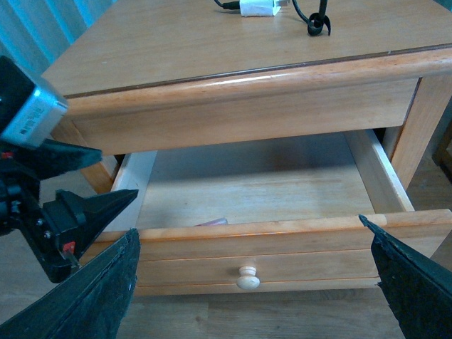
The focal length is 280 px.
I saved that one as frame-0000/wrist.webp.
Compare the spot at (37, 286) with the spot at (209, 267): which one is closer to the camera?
the spot at (209, 267)

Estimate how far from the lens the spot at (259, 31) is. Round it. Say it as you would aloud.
thirty-four centimetres

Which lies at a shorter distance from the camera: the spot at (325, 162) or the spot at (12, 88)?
the spot at (12, 88)

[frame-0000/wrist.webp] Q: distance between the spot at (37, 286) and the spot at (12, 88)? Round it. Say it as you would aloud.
seventy-one centimetres

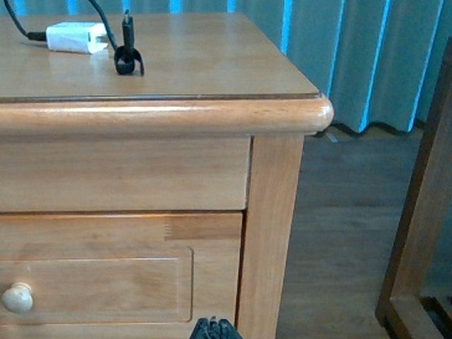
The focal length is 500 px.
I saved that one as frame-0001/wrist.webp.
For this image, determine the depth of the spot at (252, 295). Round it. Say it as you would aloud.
forty-three centimetres

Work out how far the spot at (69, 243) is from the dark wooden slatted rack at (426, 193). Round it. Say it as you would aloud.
fifty-five centimetres

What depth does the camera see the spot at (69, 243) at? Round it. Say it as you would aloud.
thirty-eight centimetres

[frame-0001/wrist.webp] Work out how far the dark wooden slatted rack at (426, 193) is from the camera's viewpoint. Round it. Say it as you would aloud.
seventy-five centimetres

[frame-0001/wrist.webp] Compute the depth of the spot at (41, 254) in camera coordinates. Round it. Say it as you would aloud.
thirty-nine centimetres

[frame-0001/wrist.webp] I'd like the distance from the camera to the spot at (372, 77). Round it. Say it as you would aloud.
one hundred fifty-four centimetres

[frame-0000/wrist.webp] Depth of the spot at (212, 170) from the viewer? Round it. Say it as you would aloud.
forty-eight centimetres

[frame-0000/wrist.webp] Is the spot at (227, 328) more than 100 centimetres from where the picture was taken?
no

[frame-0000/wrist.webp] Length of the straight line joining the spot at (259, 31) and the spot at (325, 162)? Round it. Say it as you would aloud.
twenty-two centimetres

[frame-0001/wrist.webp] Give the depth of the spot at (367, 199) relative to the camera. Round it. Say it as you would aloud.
one hundred twenty-nine centimetres

